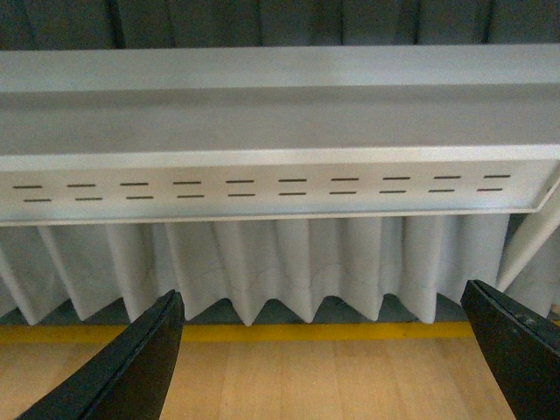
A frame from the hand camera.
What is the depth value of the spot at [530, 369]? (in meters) 0.07 meters.
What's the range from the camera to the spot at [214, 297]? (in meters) 0.79 meters.
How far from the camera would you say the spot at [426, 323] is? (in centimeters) 76 centimeters.
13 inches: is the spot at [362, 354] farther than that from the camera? Yes.
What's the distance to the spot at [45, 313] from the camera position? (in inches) 29 inches.
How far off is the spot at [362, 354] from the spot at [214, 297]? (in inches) 14 inches.
